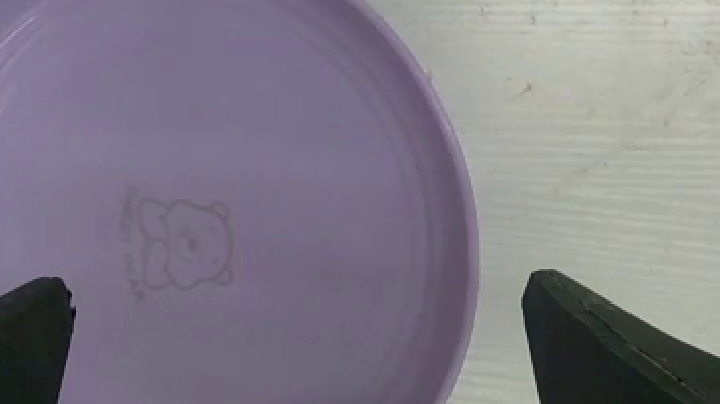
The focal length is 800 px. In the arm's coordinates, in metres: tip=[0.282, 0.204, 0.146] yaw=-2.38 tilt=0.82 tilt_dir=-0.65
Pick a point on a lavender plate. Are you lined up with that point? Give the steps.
Lavender plate: pixel (161, 117)
Where the gripper would land, going straight down: (364, 225)
Offset right in the picture ≈ -0.067 m
Offset up in the picture ≈ 0.036 m
Picture right, in the arm's axes = (cos(yaw), sin(yaw)) = (cos(-2.38), sin(-2.38)) = (-0.724, -0.690)
Picture up, in the arm's axes = (-sin(yaw), cos(yaw)) = (0.690, -0.724)
Move = offset right × picture right + offset up × picture up = -0.067 × (-0.724, -0.690) + 0.036 × (0.690, -0.724) = (0.073, 0.020) m
Target = tip + move = (0.282, 0.204) + (0.073, 0.020) = (0.355, 0.224) m
Length of the move = √(0.073² + 0.020²) = 0.076 m
Lined up (within 0.02 m)? 0.076 ≥ 0.02, so no
